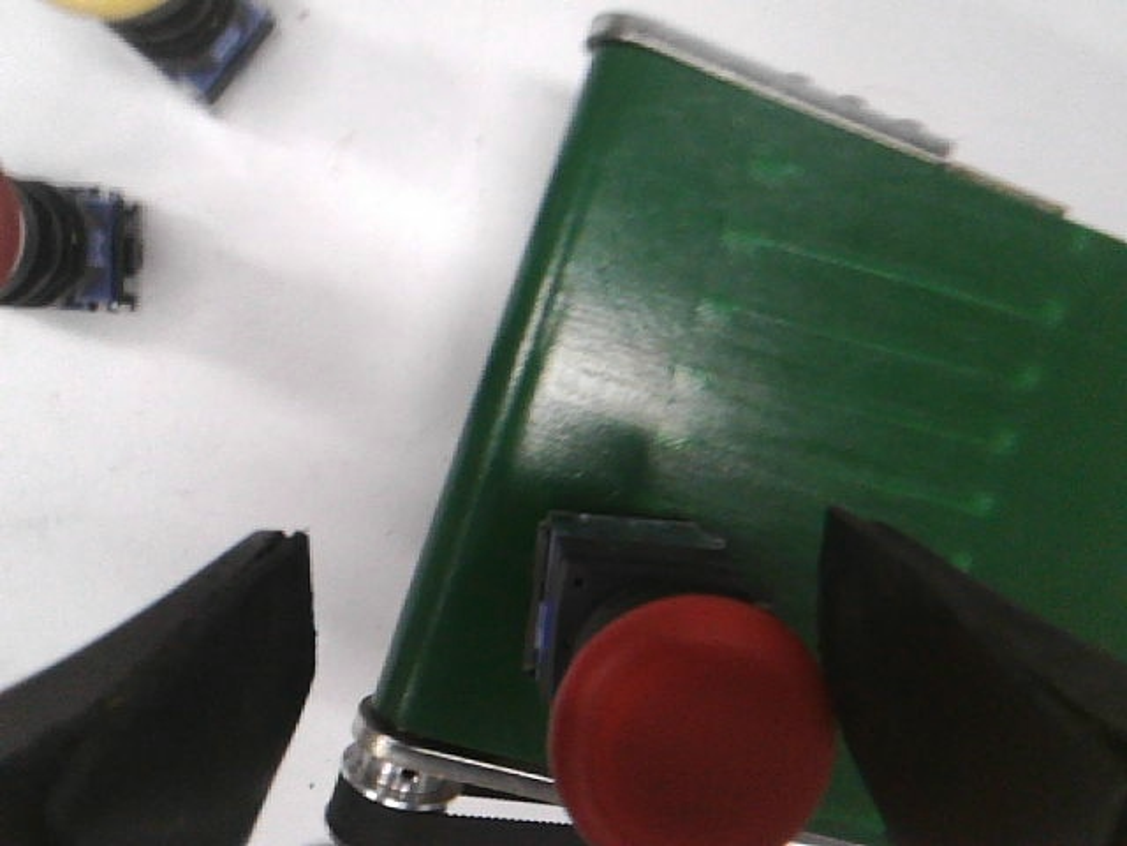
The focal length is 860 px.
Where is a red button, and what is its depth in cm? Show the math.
Location: (691, 739)
Edges: (552, 720), (832, 720)
Apparent size = 832 - 552 = 280 px
Real size ~ 3.6 cm
Depth = focal length * real size / apparent size = 860 * 3.6 / 280 = 11.1 cm
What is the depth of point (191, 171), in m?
0.23
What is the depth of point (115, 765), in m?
0.07
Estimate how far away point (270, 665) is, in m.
0.10
